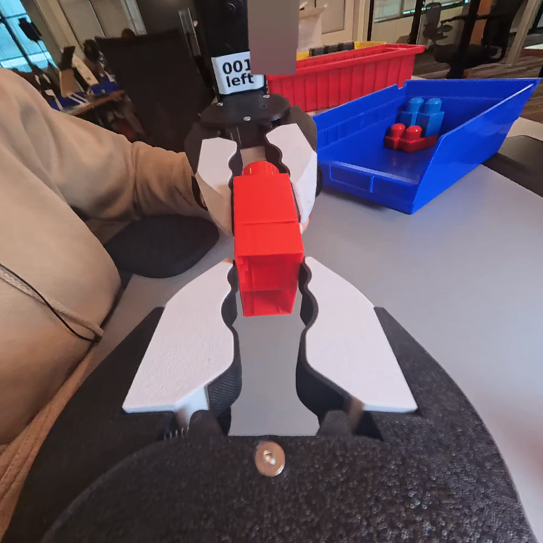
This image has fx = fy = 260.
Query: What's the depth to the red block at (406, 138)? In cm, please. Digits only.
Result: 51.1
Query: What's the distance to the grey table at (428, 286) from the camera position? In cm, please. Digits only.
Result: 26.3
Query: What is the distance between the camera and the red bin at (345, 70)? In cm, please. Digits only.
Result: 70.7
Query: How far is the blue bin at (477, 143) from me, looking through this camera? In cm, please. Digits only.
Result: 36.5
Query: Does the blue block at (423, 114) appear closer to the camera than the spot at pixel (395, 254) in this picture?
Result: No.
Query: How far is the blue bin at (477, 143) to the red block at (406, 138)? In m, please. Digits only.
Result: 0.168
